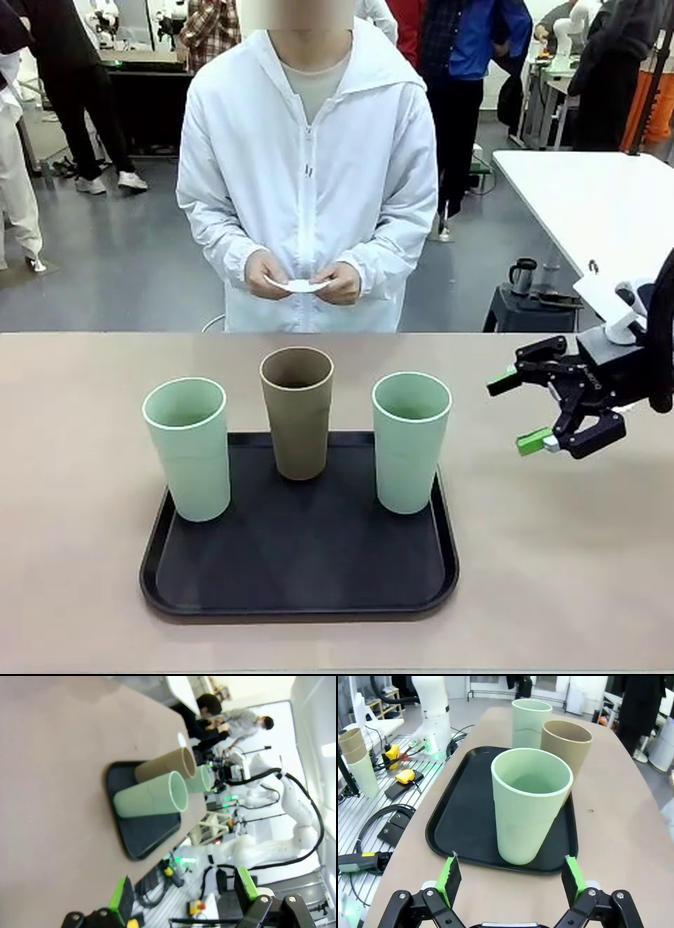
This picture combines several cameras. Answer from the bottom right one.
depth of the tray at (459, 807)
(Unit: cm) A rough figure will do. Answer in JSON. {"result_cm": 36}
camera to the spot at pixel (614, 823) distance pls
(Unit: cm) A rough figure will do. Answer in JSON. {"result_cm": 36}
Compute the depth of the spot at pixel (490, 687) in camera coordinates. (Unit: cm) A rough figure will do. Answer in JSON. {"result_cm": 339}
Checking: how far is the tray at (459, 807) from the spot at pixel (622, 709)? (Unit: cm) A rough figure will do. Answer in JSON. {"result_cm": 222}
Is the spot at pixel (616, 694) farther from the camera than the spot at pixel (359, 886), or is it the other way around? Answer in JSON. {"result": "spot at pixel (616, 694)"}
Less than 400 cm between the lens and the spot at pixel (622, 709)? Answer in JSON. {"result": true}
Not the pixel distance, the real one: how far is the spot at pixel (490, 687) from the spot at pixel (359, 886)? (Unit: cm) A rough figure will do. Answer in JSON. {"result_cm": 404}
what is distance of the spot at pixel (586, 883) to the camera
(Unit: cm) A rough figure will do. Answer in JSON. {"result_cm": 10}
